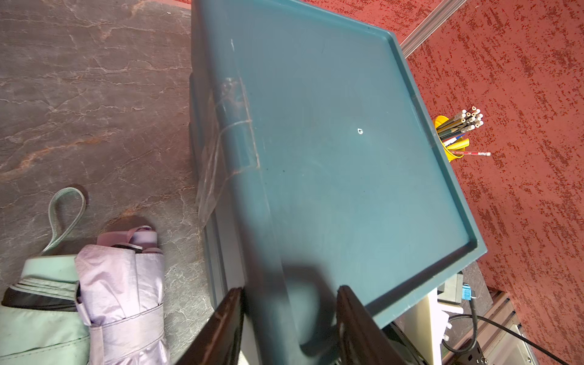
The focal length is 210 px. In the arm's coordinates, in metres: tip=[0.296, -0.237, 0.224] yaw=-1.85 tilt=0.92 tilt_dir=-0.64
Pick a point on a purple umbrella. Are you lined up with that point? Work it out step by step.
Purple umbrella: pixel (123, 284)
Going straight down, the gripper lands at: (289, 297)
Offset right in the image ≈ -0.095 m
Offset up in the image ≈ -0.002 m
Image right, in the arm's axes = (cos(yaw), sin(yaw)) = (cos(-1.85), sin(-1.85)) = (-0.276, -0.961)
Image up, in the arm's axes = (-sin(yaw), cos(yaw)) = (0.961, -0.276)
Move = offset right × image right + offset up × image up = -0.095 × (-0.276, -0.961) + (-0.002) × (0.961, -0.276) = (0.024, 0.092) m
Goal = tip + move = (0.296, -0.237) + (0.024, 0.092) = (0.320, -0.145) m
Length of the move = √(0.024² + 0.092²) = 0.095 m
Lined up (within 0.02 m)? 0.095 ≥ 0.02, so no
